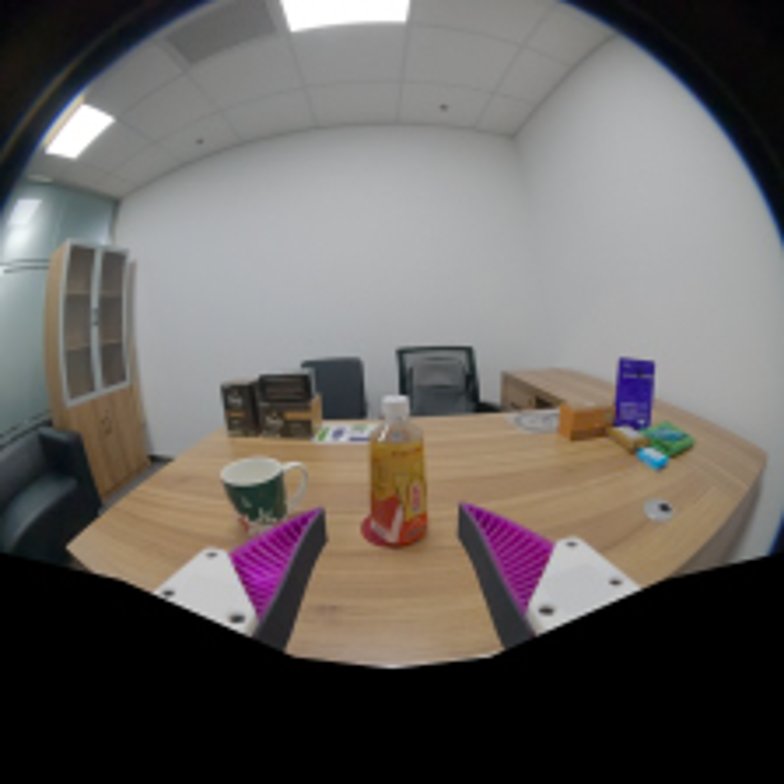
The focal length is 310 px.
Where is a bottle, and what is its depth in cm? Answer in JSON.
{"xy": [397, 477], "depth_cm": 33.0}
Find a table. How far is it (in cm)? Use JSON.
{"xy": [526, 484], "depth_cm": 47.9}
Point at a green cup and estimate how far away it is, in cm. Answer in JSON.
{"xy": [253, 491], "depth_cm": 33.1}
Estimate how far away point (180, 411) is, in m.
1.897
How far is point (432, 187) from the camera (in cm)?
173.6
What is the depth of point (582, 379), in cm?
137.7
